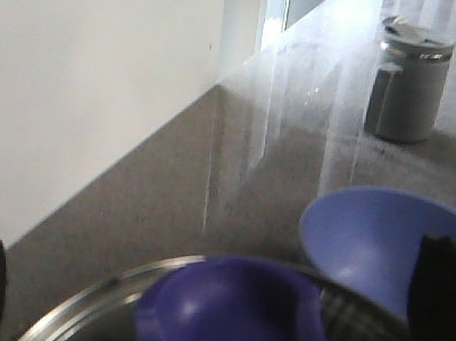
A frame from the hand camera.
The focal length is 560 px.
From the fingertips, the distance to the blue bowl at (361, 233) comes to 39.0 centimetres.
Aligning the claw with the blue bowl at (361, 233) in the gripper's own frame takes 13.0 centimetres to the right and 19.3 centimetres down.
